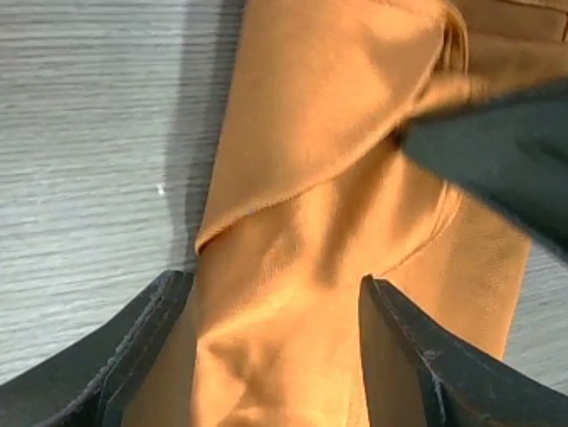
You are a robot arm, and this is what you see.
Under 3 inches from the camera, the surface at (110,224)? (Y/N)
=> N
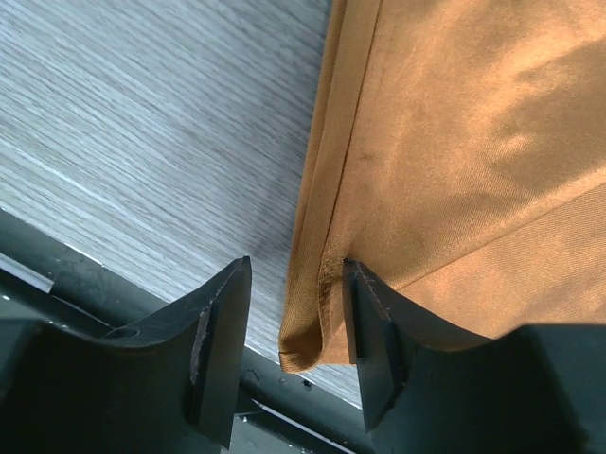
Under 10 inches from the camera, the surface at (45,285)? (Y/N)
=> Y
